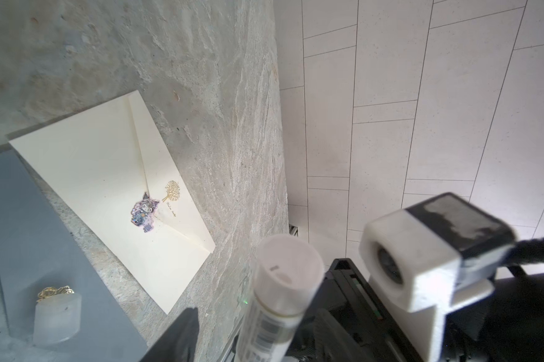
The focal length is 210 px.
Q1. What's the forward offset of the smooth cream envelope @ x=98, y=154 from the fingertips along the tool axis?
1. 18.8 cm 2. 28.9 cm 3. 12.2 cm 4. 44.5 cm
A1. 3. 12.2 cm

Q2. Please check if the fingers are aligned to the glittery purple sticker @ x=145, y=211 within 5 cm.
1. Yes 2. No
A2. 2. No

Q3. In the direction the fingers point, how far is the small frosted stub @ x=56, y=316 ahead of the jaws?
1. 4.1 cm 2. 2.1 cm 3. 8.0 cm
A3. 1. 4.1 cm

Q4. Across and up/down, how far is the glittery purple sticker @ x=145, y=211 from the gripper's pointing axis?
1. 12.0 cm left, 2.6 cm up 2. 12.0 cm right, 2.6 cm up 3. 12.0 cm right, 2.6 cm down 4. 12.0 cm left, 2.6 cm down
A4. 4. 12.0 cm left, 2.6 cm down

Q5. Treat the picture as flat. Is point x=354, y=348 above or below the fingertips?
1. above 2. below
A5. 2. below

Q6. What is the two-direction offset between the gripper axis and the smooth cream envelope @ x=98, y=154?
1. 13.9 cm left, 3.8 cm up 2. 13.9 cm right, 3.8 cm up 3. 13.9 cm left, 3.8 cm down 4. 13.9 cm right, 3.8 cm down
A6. 1. 13.9 cm left, 3.8 cm up

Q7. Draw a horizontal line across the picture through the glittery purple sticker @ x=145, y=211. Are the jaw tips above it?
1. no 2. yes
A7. 1. no

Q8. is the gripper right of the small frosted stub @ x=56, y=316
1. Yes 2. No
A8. 1. Yes

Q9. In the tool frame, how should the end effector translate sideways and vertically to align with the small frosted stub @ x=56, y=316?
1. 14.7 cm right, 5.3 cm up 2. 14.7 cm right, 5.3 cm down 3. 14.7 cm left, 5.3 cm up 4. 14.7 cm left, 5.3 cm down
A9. 4. 14.7 cm left, 5.3 cm down

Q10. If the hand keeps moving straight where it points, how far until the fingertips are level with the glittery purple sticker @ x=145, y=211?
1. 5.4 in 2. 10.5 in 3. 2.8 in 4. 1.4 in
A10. 1. 5.4 in

